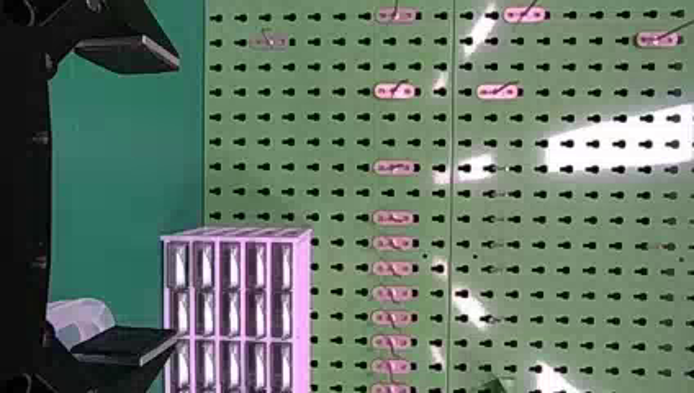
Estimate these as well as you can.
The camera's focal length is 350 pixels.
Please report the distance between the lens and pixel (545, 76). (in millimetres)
Approximately 683 mm.

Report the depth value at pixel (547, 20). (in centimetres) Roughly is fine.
Approximately 68 cm.

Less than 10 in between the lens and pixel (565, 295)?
No.

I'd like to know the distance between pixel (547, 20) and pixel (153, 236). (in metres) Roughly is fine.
Approximately 0.81 m.

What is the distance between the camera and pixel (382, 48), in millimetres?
Approximately 695 mm.

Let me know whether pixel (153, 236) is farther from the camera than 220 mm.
Yes.

